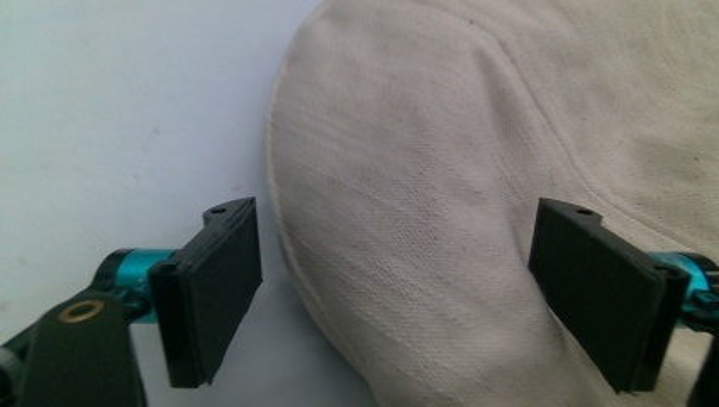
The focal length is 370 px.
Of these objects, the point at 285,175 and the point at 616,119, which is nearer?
the point at 285,175

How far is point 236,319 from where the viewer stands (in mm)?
85

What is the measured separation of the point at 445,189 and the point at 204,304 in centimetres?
5.1

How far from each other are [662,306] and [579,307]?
0.018 meters

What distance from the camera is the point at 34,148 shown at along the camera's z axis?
11.4 cm

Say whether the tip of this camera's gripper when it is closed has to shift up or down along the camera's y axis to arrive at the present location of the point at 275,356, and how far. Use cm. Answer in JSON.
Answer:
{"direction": "down", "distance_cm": 3.5}

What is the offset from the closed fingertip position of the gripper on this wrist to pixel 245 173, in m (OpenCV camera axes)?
(-0.048, -0.016, 0.008)

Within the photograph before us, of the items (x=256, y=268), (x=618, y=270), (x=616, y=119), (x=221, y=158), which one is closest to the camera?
(x=618, y=270)

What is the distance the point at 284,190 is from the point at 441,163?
34mm

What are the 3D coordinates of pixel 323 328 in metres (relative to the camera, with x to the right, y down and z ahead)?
(-0.007, 0.026, 0.076)

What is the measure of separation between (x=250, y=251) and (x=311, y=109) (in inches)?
1.40

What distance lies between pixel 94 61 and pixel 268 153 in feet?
0.314

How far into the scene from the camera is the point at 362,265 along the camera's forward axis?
0.233ft

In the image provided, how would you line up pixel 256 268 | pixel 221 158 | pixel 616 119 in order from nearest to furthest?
1. pixel 256 268
2. pixel 221 158
3. pixel 616 119

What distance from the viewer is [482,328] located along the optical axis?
2.70 inches

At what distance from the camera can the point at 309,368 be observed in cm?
9.9

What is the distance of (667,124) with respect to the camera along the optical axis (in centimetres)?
15.4

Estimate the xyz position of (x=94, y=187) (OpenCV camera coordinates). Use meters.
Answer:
(-0.080, -0.004, 0.111)

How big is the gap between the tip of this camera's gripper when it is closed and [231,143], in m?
0.061

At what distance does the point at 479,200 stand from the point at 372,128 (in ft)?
0.090

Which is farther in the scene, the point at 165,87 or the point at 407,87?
the point at 165,87

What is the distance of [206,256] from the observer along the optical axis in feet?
0.222

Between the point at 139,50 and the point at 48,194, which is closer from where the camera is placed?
the point at 48,194

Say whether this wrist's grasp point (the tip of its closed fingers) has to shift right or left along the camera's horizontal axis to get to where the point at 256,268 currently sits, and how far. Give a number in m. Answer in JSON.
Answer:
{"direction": "left", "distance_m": 0.036}

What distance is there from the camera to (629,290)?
68mm

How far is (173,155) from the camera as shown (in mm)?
120

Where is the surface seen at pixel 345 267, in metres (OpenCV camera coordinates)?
(-0.002, 0.013, 0.072)
